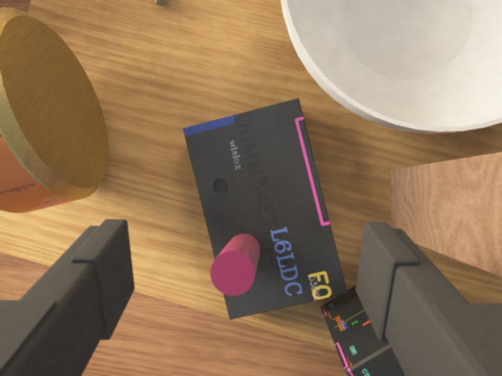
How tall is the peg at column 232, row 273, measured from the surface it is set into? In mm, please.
49 millimetres

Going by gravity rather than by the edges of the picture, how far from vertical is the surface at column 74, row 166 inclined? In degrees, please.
0°

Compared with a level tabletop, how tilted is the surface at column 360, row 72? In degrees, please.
29°

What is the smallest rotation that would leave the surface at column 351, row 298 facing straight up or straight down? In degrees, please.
90°

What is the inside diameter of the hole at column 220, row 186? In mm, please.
8 millimetres

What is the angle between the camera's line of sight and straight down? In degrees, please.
4°

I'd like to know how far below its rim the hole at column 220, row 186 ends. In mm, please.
3 millimetres

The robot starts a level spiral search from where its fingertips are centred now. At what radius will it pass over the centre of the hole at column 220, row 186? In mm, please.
28 millimetres

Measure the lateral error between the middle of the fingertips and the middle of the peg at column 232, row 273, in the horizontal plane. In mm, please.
13 millimetres

